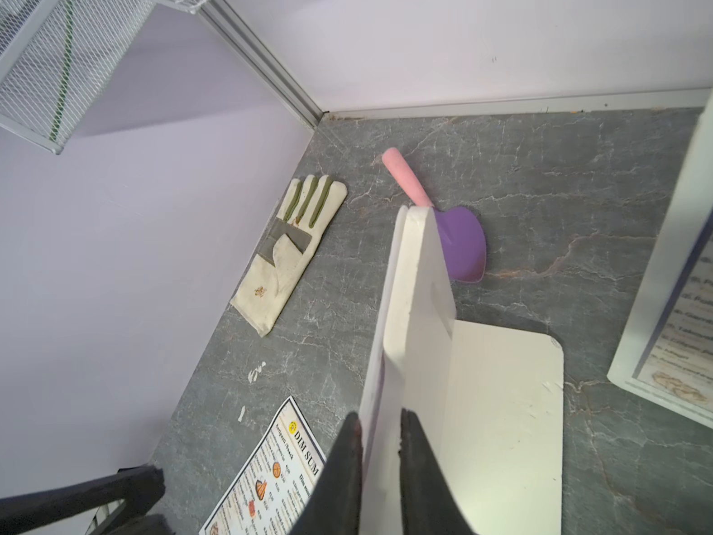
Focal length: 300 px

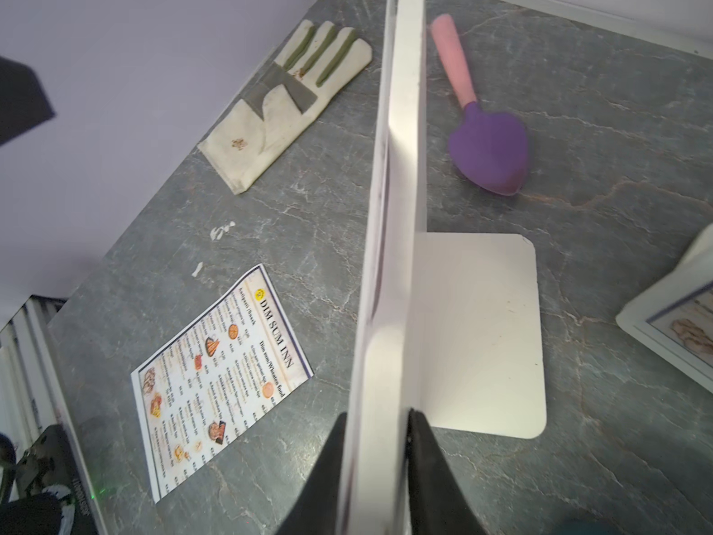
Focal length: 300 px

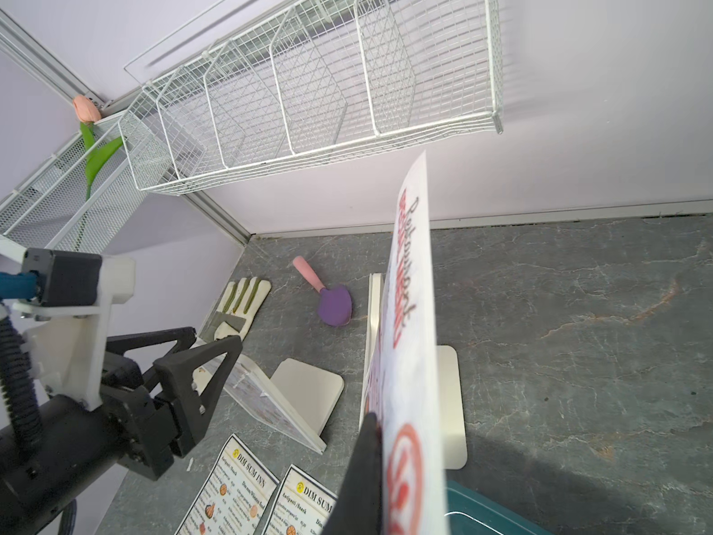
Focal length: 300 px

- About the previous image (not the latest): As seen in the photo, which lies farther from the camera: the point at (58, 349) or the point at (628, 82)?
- The point at (58, 349)
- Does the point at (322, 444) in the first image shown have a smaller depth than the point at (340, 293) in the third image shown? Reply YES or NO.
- YES
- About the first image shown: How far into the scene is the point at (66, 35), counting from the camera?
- ~29.9 centimetres
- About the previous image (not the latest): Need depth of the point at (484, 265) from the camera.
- ~25.9 centimetres
